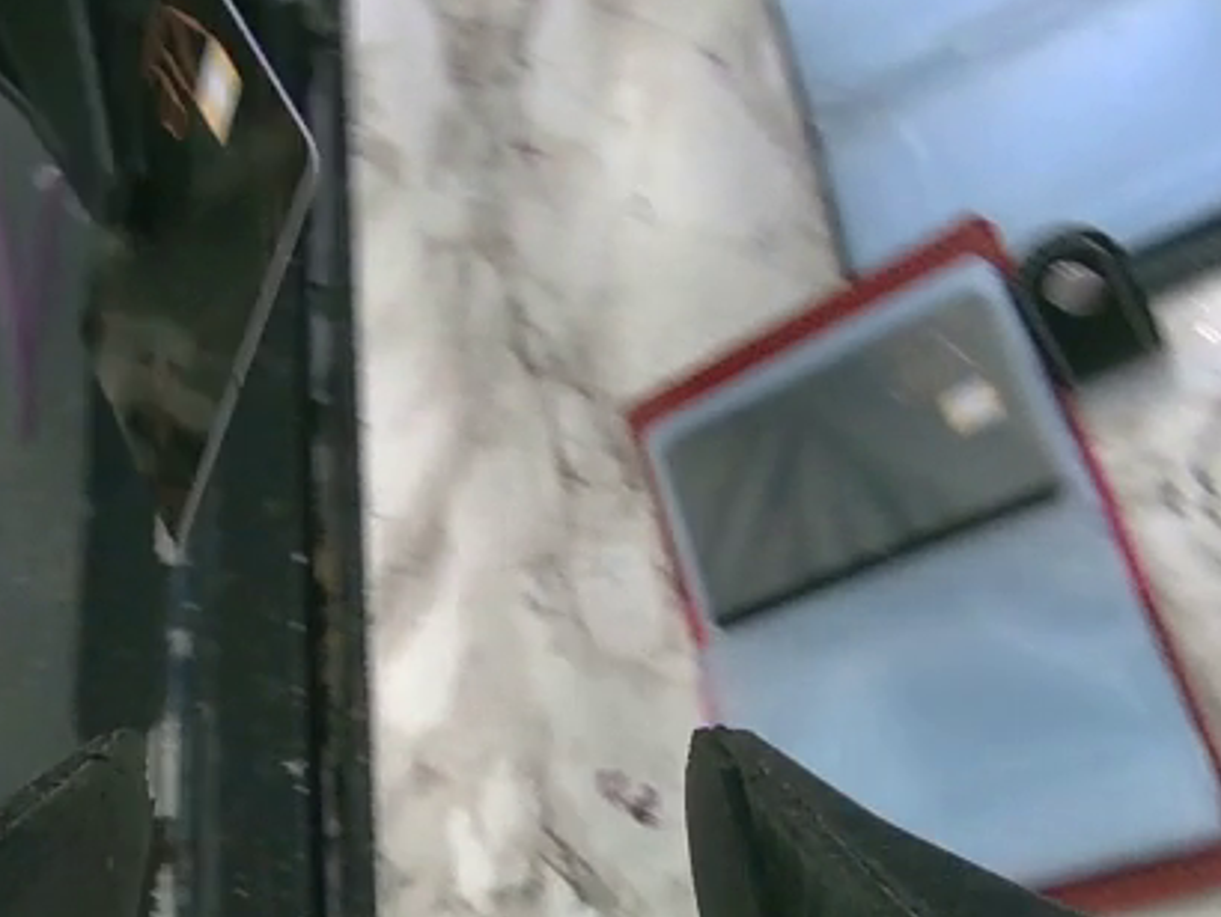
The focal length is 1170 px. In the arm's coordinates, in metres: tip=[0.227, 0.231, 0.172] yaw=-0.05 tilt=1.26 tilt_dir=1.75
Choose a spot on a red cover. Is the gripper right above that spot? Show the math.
Red cover: pixel (1216, 867)
Spot straight below the gripper: (849, 863)
Error right in the picture ≈ 0.074 m
Error up in the picture ≈ -0.006 m
Picture right, in the arm's axes = (cos(yaw), sin(yaw)) = (cos(-0.05), sin(-0.05)) = (0.999, -0.050)
Picture up, in the arm's axes = (-sin(yaw), cos(yaw)) = (0.050, 0.999)
Move = error right × picture right + error up × picture up = 0.074 × (0.999, -0.050) + (-0.006) × (0.050, 0.999) = (0.074, -0.010) m
Goal = tip + move = (0.227, 0.231) + (0.074, -0.010) = (0.301, 0.221) m
Length of the move = √(0.074² + (-0.010)²) = 0.075 m
Lined up (within 0.02 m)? 0.075 ≥ 0.02, so no
